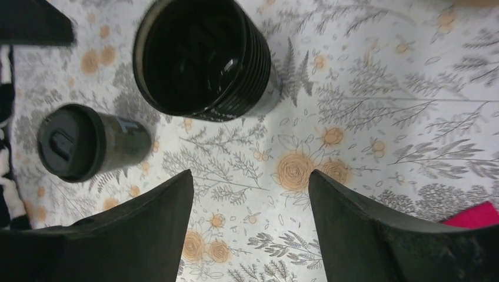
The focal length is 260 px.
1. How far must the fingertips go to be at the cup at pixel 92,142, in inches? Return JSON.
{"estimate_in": 8.0}
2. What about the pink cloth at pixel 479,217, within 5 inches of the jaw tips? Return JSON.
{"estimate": false}
